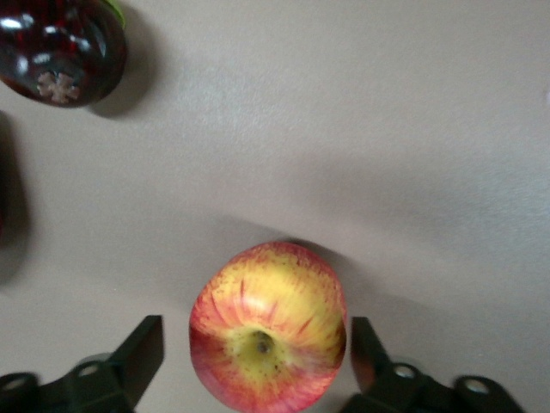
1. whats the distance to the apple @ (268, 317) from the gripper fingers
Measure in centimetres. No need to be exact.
Around 4 centimetres, I'd say.
